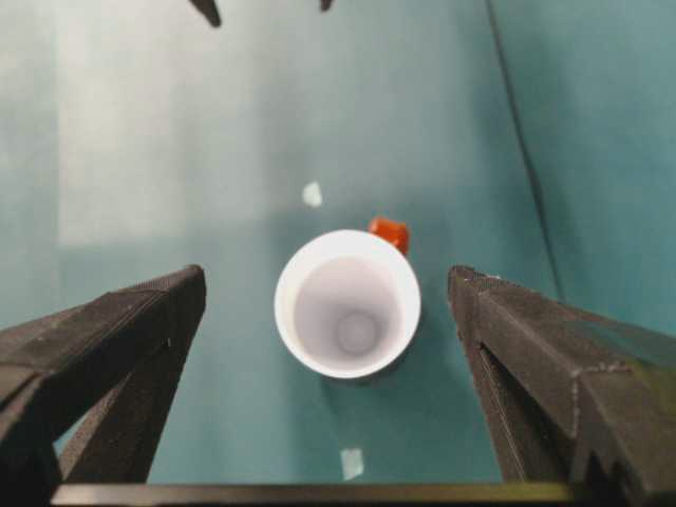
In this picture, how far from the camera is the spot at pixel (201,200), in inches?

approximately 18.7 inches

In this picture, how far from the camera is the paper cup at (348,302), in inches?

approximately 16.5 inches

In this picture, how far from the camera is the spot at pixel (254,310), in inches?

approximately 17.7 inches

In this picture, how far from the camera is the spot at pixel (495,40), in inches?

approximately 19.5 inches

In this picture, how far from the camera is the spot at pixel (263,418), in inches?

approximately 16.8 inches

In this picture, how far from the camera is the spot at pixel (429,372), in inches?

approximately 16.9 inches

